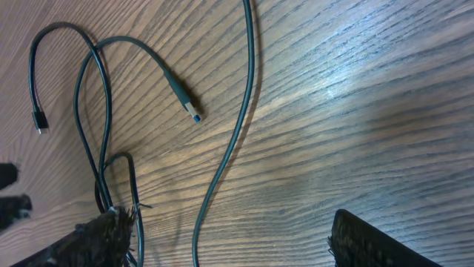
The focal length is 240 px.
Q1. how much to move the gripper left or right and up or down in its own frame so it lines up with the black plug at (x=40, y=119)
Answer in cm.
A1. Left 25.2 centimeters, down 4.1 centimeters

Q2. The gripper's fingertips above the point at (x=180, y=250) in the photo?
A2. Yes

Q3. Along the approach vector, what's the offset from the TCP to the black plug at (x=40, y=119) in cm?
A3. 21.1 centimeters

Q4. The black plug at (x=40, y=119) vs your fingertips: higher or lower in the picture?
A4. Higher

